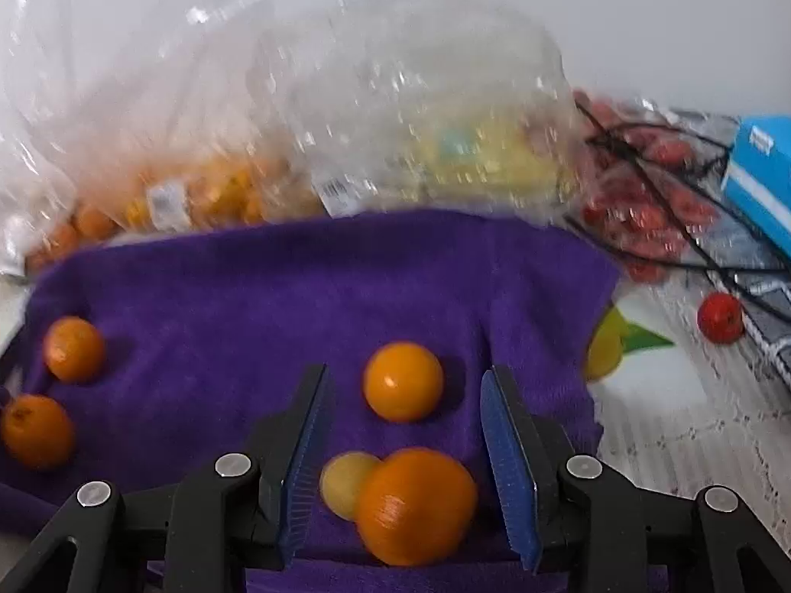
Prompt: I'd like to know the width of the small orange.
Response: approximately 1.4 inches

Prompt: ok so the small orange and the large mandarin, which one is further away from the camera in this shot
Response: the small orange

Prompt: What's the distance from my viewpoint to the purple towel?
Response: approximately 11.5 inches

